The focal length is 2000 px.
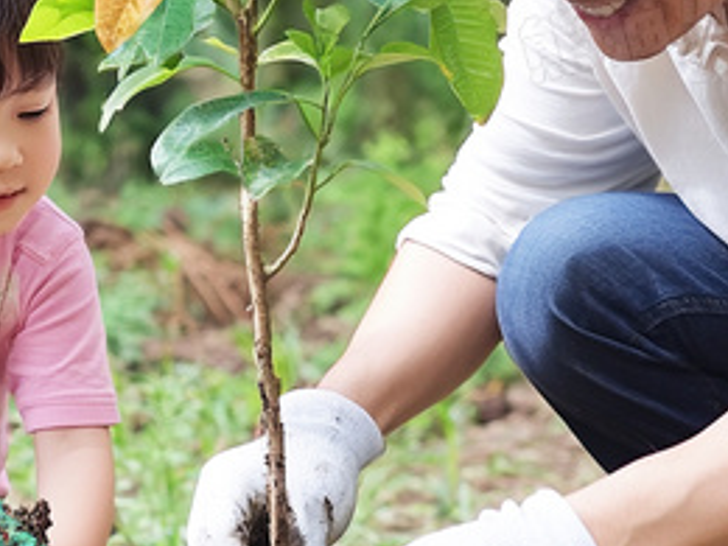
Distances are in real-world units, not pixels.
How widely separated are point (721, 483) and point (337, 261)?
10.2 ft

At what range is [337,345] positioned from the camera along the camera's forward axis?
4.12 m

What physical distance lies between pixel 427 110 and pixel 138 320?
1.56 metres

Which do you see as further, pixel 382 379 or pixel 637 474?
pixel 382 379

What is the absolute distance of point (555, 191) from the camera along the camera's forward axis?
2.28 meters

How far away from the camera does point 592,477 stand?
3435 mm

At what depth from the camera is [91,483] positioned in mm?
2129

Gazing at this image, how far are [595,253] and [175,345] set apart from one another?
221cm

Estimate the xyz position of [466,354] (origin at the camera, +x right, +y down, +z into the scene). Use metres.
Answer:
(0.11, 0.09, 2.19)

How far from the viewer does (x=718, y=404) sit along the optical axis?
2.14 m

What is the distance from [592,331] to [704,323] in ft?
0.38

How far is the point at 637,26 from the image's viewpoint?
182 cm

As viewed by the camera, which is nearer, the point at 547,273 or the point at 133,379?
the point at 547,273

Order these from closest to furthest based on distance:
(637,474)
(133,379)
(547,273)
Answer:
(637,474) → (547,273) → (133,379)

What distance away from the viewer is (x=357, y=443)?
2.01 metres

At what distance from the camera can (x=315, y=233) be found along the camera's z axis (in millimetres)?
5034

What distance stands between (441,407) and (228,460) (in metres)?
1.74

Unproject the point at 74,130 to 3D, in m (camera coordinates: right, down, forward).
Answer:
(-0.90, -0.44, 6.19)

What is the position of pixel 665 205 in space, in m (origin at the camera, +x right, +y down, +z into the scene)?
(0.33, -0.07, 2.18)

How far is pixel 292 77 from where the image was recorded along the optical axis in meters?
5.86

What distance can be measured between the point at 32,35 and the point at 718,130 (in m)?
0.75

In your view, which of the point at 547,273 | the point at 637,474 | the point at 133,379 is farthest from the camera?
the point at 133,379
